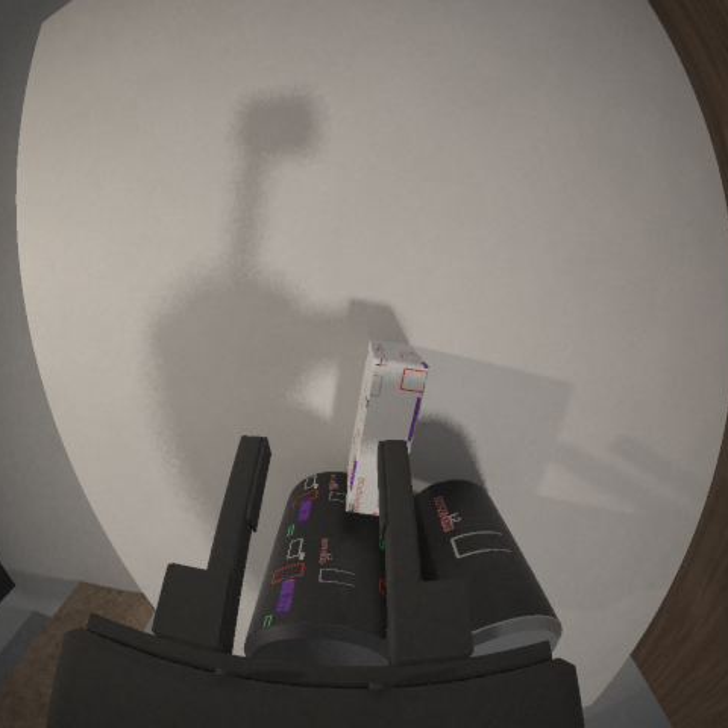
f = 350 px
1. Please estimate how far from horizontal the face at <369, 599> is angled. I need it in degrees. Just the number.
90
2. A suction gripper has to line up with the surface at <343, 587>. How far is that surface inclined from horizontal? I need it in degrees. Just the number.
90
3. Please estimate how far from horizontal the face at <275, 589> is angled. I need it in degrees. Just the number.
89
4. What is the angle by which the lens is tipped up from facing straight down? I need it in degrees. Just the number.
13
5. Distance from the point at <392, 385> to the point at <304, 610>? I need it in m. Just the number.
0.10
